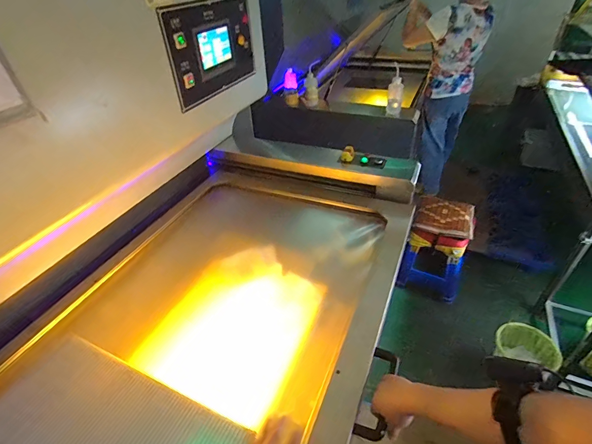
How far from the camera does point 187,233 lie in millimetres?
1308

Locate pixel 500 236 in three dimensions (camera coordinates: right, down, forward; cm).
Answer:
(134.9, 9.6, 220.4)

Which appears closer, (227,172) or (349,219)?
(349,219)

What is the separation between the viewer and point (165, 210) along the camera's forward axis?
4.194ft

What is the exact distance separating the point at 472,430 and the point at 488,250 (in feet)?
6.452

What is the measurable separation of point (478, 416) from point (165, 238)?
1.102m

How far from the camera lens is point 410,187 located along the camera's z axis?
3.870 feet

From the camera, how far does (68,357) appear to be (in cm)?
83.0

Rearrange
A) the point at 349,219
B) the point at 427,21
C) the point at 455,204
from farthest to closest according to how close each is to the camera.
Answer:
the point at 427,21
the point at 455,204
the point at 349,219

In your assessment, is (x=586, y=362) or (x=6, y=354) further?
(x=586, y=362)

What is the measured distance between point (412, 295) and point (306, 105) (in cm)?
129.5

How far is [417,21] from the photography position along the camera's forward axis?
2008 mm

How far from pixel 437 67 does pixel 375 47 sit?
638 mm

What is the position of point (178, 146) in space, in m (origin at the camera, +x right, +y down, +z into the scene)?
(-0.356, -0.229, 1.013)

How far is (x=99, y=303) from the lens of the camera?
3.417 ft

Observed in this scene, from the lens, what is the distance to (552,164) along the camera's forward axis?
2.355m

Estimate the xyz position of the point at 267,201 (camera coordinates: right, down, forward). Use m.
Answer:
(-0.117, -0.082, 1.359)

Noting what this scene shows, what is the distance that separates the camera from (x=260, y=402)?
0.913 m

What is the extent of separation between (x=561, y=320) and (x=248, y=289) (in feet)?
5.785

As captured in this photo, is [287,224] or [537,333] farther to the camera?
[537,333]

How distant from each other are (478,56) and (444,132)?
1.575 ft

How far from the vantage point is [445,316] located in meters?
2.086

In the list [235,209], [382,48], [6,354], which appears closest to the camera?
[6,354]
